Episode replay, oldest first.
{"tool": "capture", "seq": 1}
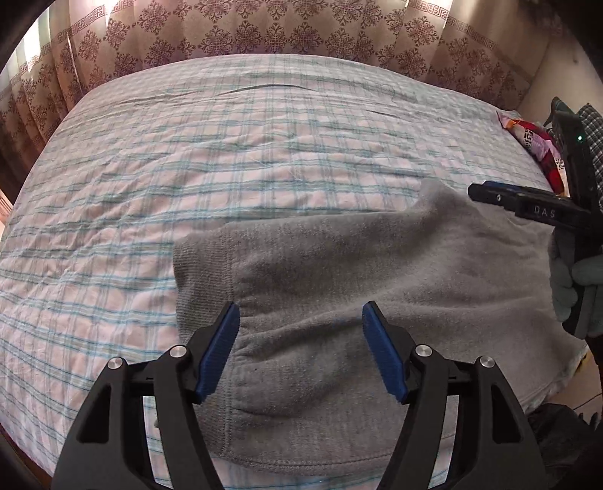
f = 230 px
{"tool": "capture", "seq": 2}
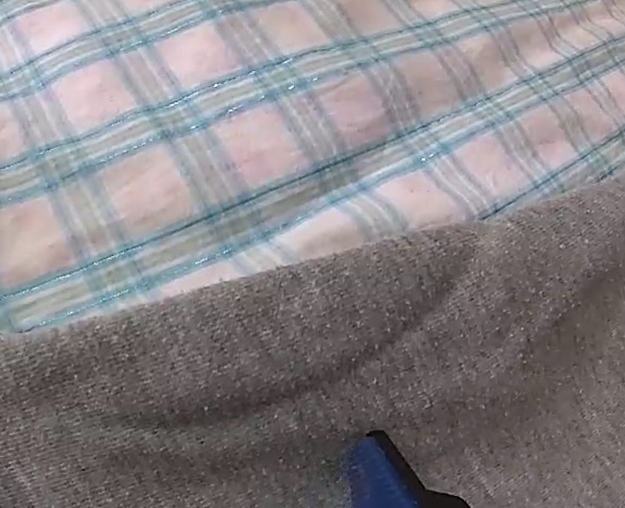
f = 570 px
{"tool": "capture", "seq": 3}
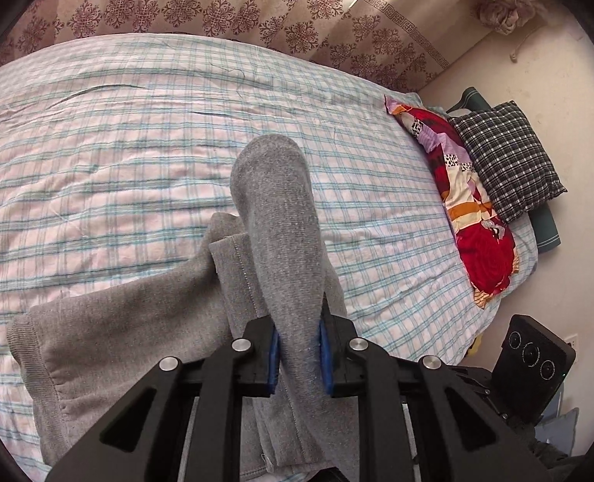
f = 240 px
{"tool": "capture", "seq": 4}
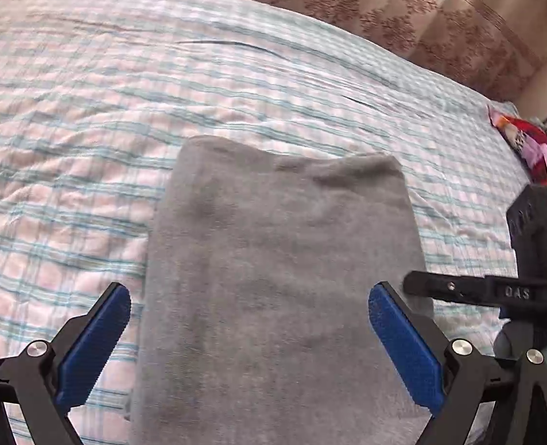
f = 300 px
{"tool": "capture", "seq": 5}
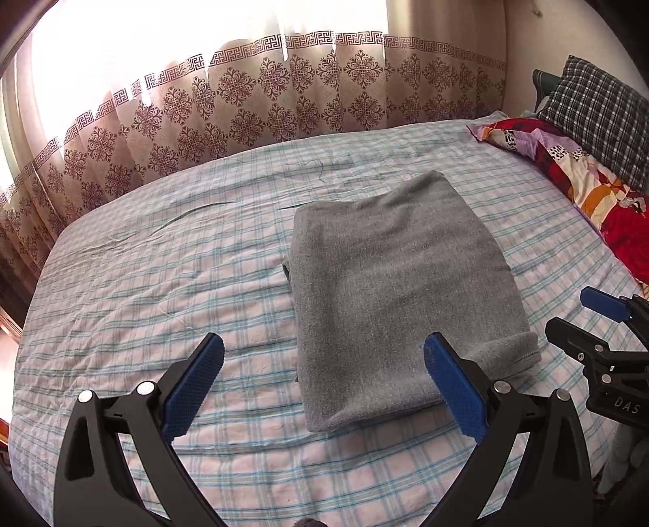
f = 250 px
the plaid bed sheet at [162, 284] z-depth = 12.2 inches
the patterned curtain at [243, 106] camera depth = 26.5 inches
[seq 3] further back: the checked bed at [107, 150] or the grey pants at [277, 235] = The checked bed
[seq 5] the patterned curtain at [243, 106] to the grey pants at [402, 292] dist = 31.1 inches
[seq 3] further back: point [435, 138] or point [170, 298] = Point [435, 138]
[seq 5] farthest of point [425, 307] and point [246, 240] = Point [246, 240]
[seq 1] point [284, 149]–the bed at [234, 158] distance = 2.5 inches
